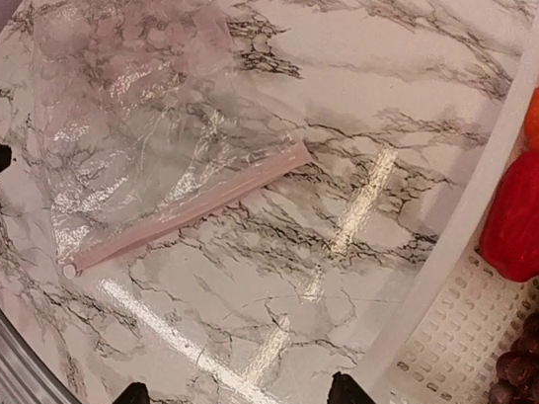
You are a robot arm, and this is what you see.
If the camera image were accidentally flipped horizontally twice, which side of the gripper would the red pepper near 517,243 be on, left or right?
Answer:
Right.
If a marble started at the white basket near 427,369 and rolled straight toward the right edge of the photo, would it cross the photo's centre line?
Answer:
No.
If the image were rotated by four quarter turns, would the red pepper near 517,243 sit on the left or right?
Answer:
Right.
